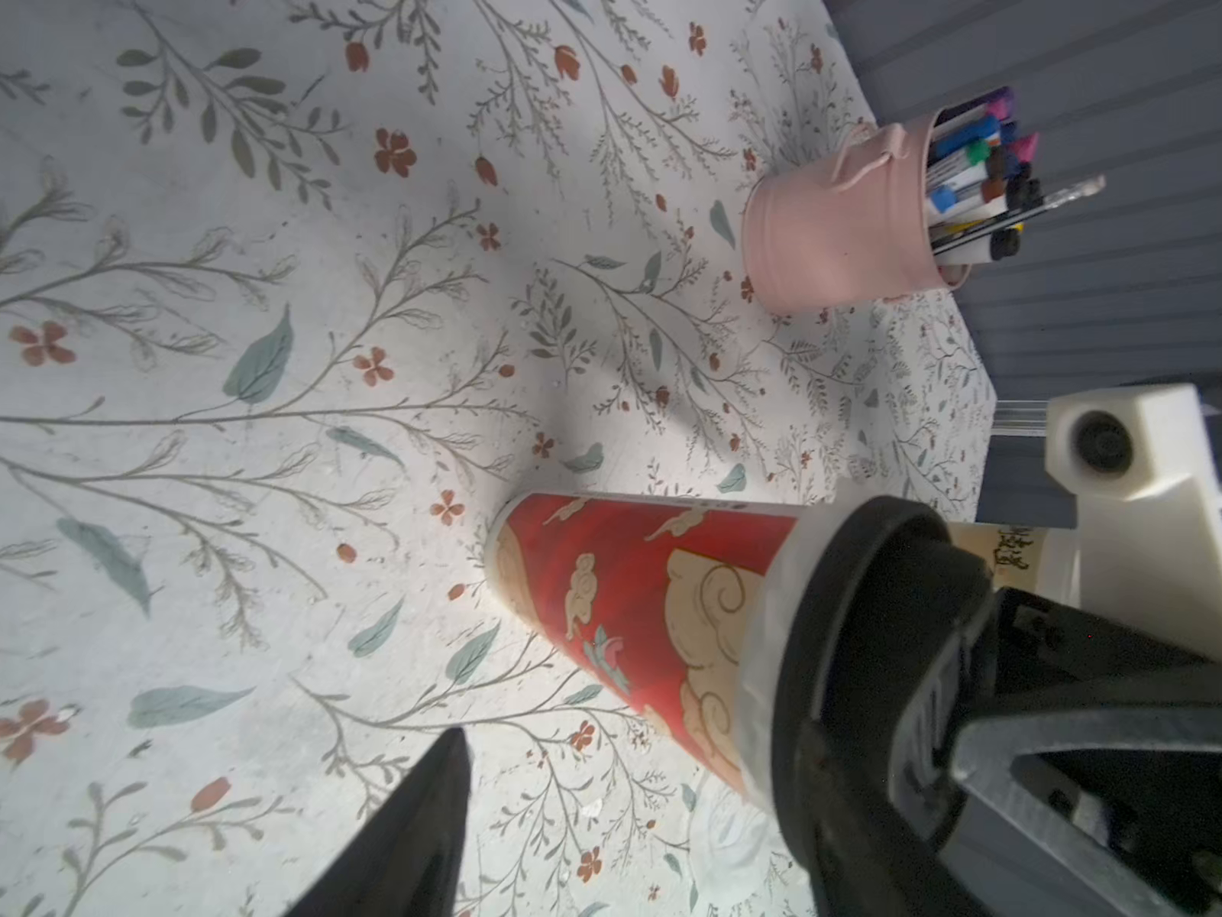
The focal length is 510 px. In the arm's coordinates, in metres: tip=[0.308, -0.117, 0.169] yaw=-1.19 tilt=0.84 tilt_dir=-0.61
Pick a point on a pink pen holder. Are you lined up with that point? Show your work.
Pink pen holder: pixel (835, 229)
Going straight down, the gripper lands at: (368, 580)
Error right in the picture ≈ 0.240 m
Error up in the picture ≈ 0.168 m
Picture right, in the arm's axes = (cos(yaw), sin(yaw)) = (cos(-1.19), sin(-1.19)) = (0.372, -0.928)
Picture up, in the arm's axes = (-sin(yaw), cos(yaw)) = (0.928, 0.372)
Move = error right · picture right + error up · picture up = 0.240 · (0.372, -0.928) + 0.168 · (0.928, 0.372) = (0.245, -0.160) m
Goal = tip + move = (0.308, -0.117) + (0.245, -0.160) = (0.553, -0.277) m
Distance to move = √(0.245² + (-0.160)²) = 0.293 m
Lined up (within 0.02 m)? 0.293 ≥ 0.02, so no
